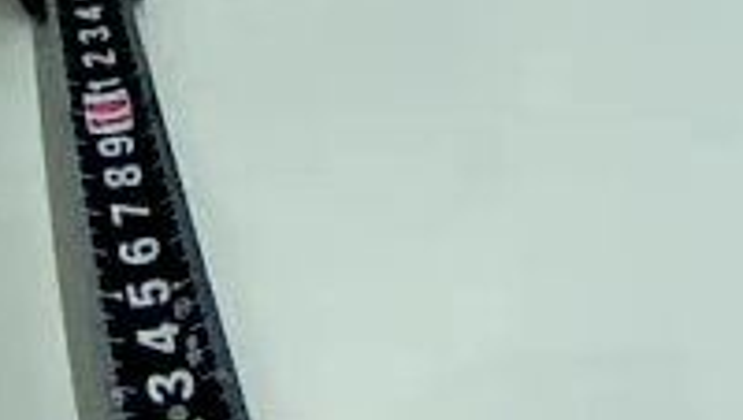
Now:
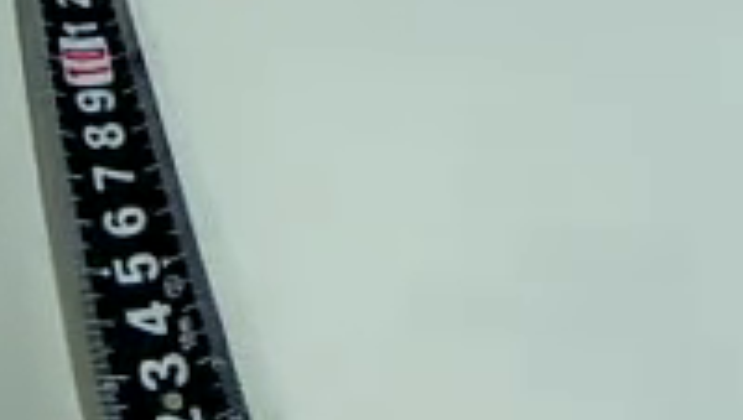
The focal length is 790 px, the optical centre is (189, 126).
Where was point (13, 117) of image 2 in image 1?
out of view
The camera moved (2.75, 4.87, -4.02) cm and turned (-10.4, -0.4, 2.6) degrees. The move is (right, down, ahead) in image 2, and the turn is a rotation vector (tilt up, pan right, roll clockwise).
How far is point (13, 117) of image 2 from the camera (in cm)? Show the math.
Match in image 1: out of view, so can't triangulate
Depth by eye ≈ 17.5 cm
